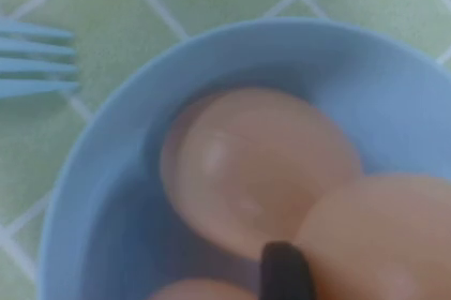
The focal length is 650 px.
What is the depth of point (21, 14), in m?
0.204
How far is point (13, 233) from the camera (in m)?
0.183
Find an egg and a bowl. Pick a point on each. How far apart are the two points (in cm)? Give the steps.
Egg: pixel (251, 154), depth ~ 16.0 cm
Bowl: pixel (118, 244), depth ~ 18.3 cm
Gap in the image plane ~ 4.3 cm
Depth gap = 18.3 - 16.0 = 2.3 cm
Total distance = sqrt(gap in the image plane**2 + depth gap**2) = sqrt(4.3**2 + 2.3**2) = 4.9 cm
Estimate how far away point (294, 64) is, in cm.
17.9
